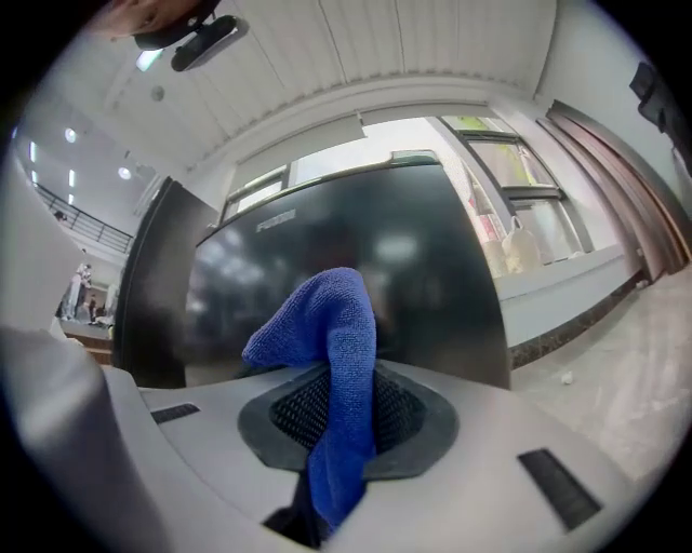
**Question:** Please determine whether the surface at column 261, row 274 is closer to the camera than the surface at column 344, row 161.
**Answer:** Yes

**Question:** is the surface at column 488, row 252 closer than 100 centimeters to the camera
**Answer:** Yes

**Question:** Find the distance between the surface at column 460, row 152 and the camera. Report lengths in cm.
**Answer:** 111.8 centimeters

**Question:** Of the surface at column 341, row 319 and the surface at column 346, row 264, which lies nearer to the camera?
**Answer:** The surface at column 341, row 319

